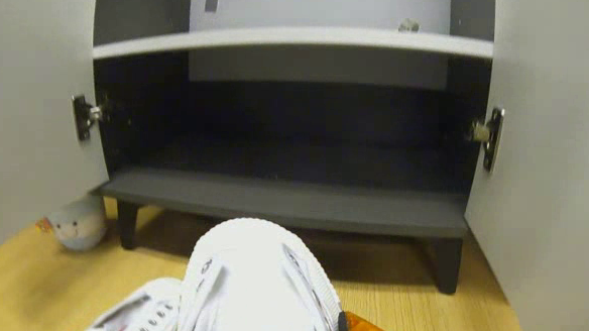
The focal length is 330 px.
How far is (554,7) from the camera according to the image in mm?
136

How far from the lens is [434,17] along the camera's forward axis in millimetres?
474

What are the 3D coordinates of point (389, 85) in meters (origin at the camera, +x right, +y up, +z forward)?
(0.159, 0.154, 0.510)

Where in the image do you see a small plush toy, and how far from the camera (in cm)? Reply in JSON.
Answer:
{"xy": [77, 223], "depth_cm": 38.6}

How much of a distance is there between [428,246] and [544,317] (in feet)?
1.03

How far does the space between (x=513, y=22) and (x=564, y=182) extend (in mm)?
158

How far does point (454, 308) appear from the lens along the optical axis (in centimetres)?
32.1

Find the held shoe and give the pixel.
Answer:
(253, 317)

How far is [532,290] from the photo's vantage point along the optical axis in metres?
0.16

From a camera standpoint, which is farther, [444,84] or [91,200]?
[444,84]

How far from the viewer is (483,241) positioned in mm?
256

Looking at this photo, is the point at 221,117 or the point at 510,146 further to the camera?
the point at 221,117

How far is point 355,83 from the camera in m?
0.52

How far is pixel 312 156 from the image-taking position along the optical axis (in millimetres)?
492

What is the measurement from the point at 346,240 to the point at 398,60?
1.136 ft

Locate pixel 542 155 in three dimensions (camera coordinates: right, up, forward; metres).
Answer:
(0.169, 0.007, 0.173)

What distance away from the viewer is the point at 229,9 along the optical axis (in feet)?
1.77

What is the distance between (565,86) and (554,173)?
2.54 inches

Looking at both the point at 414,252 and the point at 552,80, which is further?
the point at 414,252
